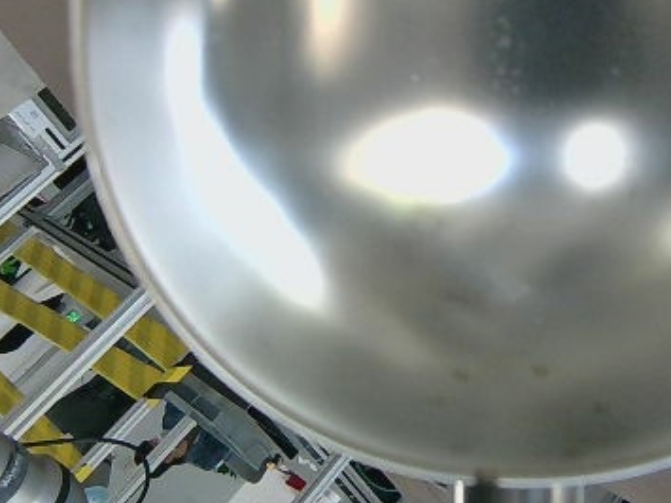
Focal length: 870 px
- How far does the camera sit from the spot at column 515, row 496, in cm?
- 11.6 cm
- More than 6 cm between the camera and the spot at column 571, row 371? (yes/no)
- yes
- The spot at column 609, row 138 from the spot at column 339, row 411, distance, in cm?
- 5.8 cm
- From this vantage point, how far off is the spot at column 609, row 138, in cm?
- 13.0 cm
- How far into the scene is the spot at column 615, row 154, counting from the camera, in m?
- 0.131 m
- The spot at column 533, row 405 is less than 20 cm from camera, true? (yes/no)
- yes
